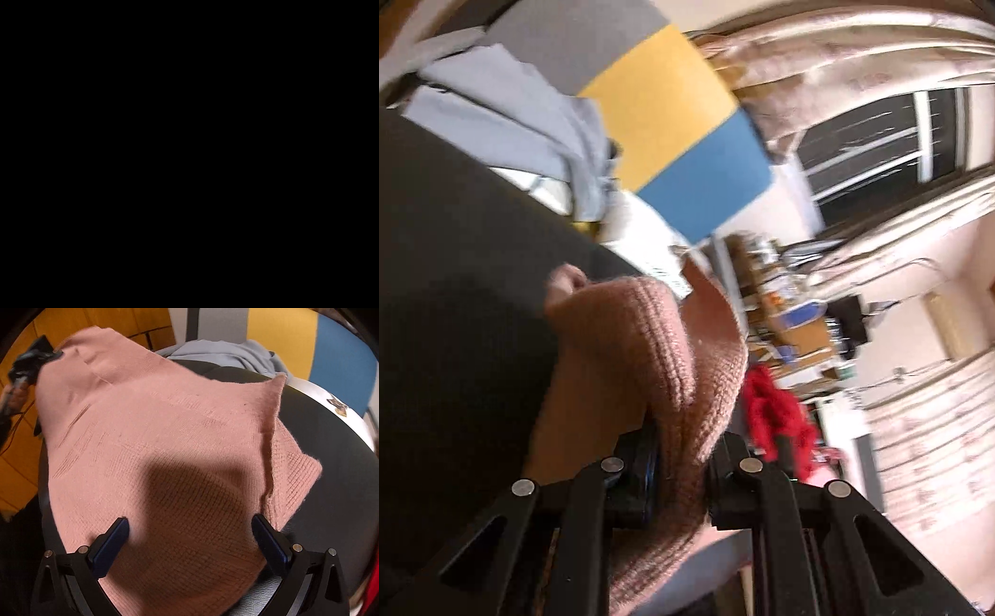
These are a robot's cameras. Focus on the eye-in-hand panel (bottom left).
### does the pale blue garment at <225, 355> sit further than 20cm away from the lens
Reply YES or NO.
YES

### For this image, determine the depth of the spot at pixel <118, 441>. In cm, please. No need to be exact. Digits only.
15

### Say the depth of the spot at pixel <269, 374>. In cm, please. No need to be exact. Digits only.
47

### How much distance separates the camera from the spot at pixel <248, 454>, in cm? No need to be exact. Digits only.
13

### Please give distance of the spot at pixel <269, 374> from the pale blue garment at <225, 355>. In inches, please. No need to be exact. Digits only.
9

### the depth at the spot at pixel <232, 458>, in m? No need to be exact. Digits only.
0.13

